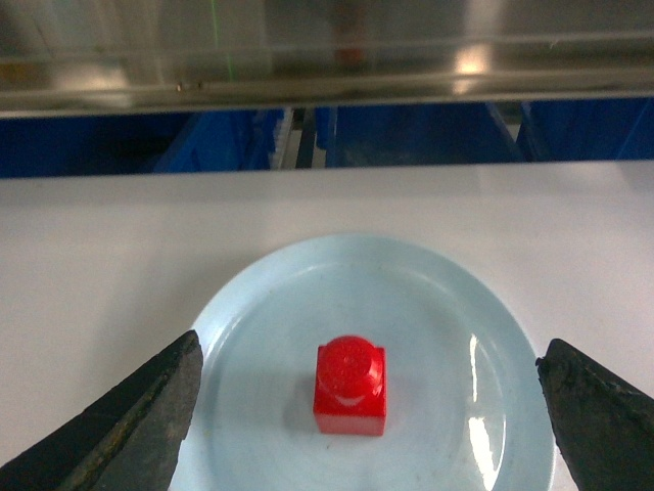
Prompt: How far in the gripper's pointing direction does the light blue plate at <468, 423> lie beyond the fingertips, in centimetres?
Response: 5.6

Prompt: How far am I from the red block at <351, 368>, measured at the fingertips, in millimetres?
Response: 65

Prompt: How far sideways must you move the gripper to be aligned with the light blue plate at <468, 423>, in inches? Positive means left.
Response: -2.3

